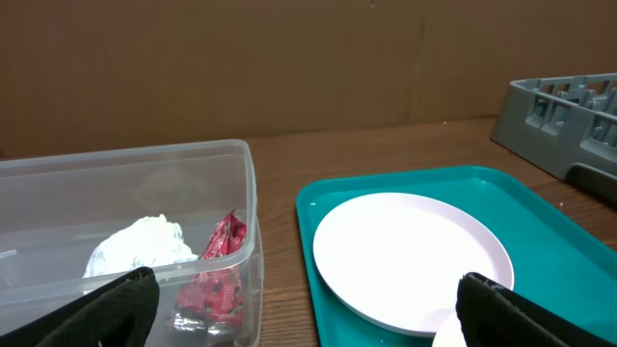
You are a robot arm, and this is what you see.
gripper to the large white round plate at (399, 244): go left or go right? Right.
how far left-right is the teal plastic tray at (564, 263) relative to the hand
Answer in metres. Right by 0.257 meters.
Moving forward 0.08 meters along where it's aimed, does the hand stay short of the teal plastic tray? Yes or no? Yes.
I need the approach-axis distance from the fingertips to the large white round plate at (399, 244). Answer in metres. 0.199 meters.
